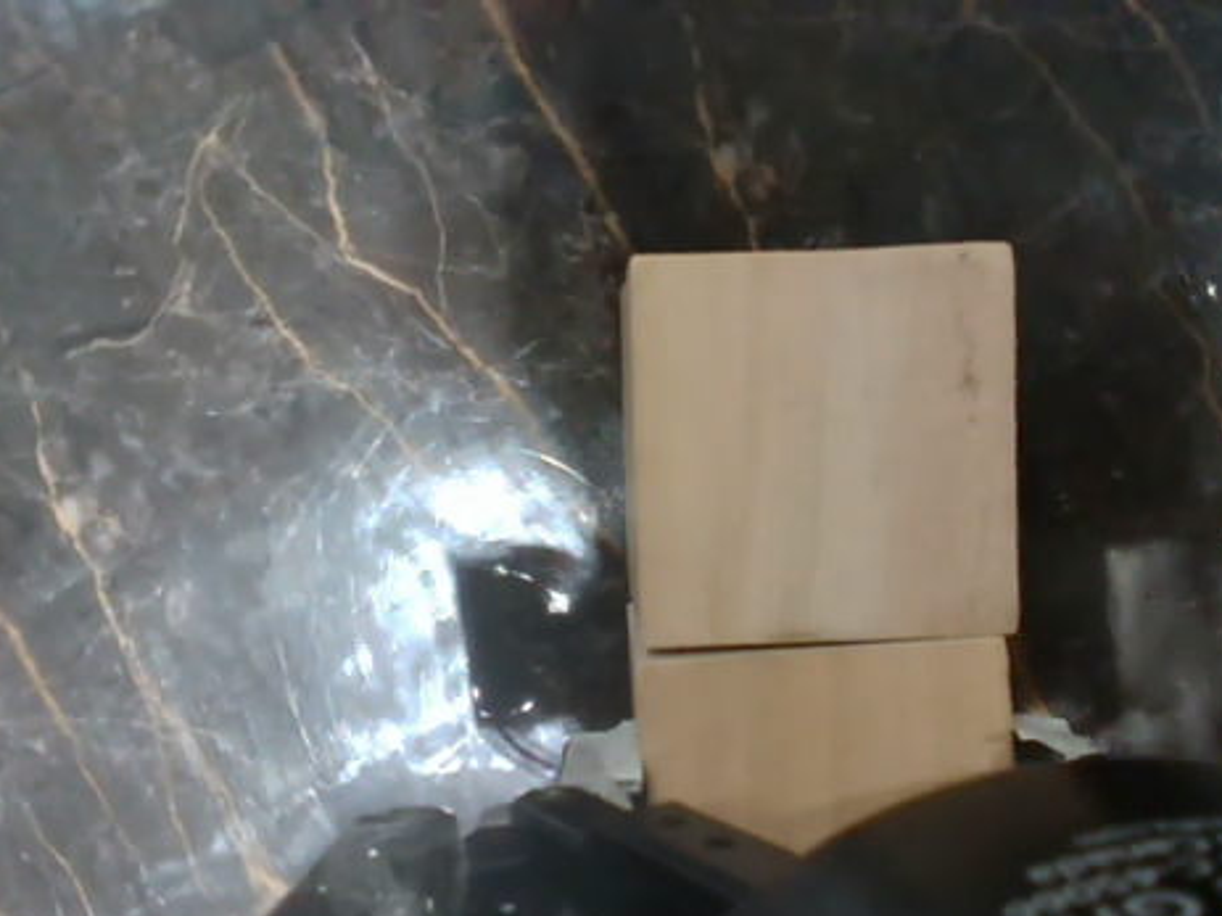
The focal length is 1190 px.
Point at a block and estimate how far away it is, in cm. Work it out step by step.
Location: (822, 381)
Endpoints: (816, 252), (830, 640)
Size in the image = √((830 − 816)² + (640 − 252)²) = 388 px
Physical size ≈ 5.9 cm
Distance = focal length × physical size ÷ size in the image = 1190 × 5.9 ÷ 388 = 18.1 cm
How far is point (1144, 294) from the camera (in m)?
0.240
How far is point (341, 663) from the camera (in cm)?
24.1
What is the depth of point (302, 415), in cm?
23.8
